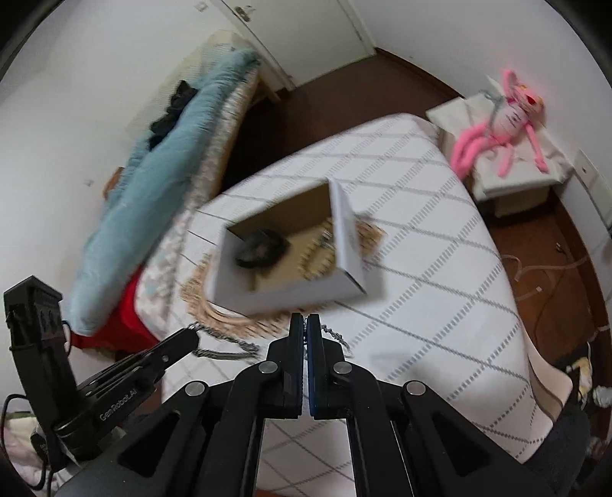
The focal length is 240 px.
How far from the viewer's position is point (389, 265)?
0.25 m

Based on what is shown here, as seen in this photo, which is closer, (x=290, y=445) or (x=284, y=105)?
(x=290, y=445)

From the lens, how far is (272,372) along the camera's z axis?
0.249 ft

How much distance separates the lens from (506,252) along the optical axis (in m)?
0.50

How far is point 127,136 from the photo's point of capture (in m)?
1.73

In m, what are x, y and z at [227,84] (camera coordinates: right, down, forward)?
(-0.440, -0.998, 1.017)

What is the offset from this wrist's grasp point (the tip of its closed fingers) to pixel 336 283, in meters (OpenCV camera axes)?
(0.029, -0.014, 0.094)

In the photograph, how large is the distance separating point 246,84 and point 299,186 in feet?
4.34

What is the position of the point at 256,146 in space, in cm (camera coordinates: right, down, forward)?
(-33.6, -80.1, 151.5)

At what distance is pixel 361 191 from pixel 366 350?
0.21 meters

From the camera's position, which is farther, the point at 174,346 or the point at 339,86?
the point at 339,86

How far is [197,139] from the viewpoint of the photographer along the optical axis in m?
0.68

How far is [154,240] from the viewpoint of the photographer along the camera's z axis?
544mm

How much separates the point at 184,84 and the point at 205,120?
1087 mm

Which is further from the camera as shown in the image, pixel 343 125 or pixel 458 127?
pixel 343 125

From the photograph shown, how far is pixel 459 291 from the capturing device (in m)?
0.20

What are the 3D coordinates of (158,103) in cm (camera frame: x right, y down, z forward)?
(-137.3, -147.6, 154.4)

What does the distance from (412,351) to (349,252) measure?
117 mm

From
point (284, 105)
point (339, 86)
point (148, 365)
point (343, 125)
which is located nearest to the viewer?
point (148, 365)

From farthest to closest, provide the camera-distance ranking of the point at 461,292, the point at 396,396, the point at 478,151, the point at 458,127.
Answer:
the point at 458,127, the point at 478,151, the point at 461,292, the point at 396,396

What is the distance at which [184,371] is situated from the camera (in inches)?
13.55

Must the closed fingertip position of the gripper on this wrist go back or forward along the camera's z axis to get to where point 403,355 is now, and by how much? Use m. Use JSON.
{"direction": "forward", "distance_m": 0.073}

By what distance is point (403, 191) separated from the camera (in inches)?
11.00

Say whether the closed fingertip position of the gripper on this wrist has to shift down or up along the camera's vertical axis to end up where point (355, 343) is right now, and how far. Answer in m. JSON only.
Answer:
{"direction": "down", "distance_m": 0.051}

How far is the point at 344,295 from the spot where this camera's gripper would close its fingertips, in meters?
0.13

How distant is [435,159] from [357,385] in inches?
12.54

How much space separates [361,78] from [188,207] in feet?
5.14
